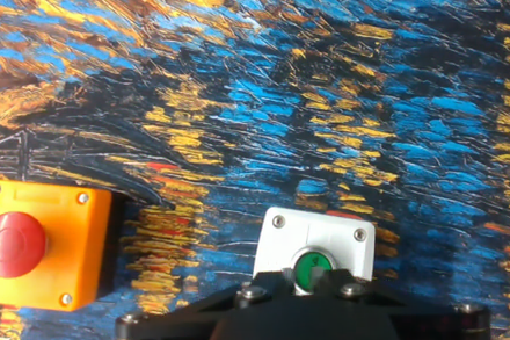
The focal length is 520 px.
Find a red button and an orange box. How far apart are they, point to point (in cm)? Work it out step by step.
Red button: at (14, 237), depth ≈ 30.5 cm
Orange box: at (56, 287), depth ≈ 31.8 cm
Difference across the image ≈ 3.7 cm
Depth difference = 31.8 - 30.5 = 1.3 cm
Straight-line distance = √(difference across the image² + depth difference²) = √(3.7² + 1.3²) = 3.9 cm
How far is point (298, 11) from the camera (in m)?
0.423
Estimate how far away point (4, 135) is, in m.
0.399
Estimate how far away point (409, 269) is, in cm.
40.0
